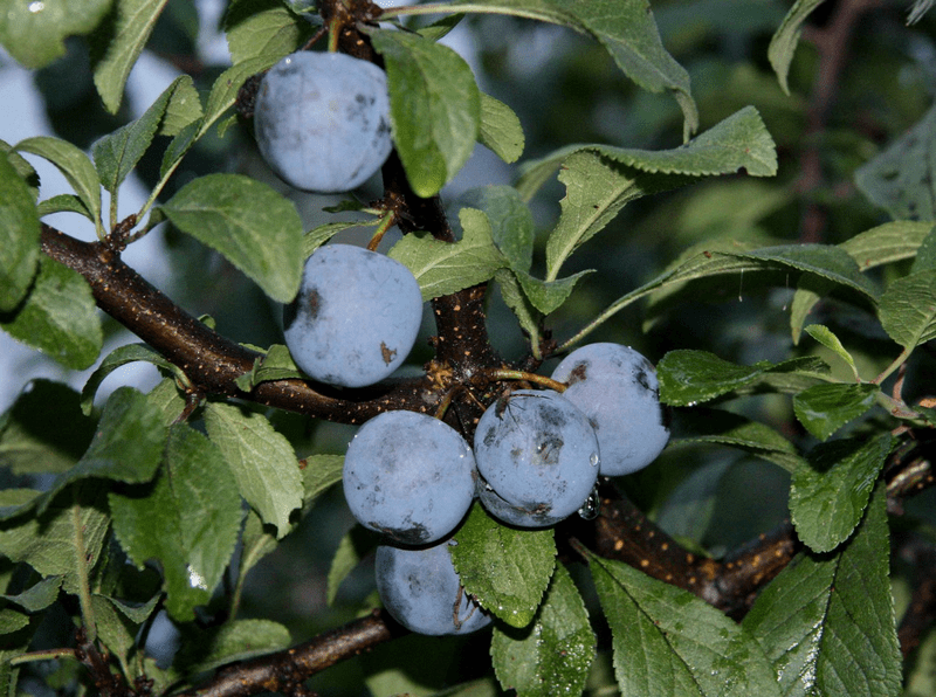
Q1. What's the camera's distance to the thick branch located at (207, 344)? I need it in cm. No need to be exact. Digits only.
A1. 18

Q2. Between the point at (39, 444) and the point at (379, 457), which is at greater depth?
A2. point at (39, 444)

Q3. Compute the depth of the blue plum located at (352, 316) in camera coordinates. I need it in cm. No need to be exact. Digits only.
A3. 16

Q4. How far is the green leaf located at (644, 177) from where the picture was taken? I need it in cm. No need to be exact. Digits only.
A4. 18

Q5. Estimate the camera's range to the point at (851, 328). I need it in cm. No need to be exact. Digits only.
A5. 24

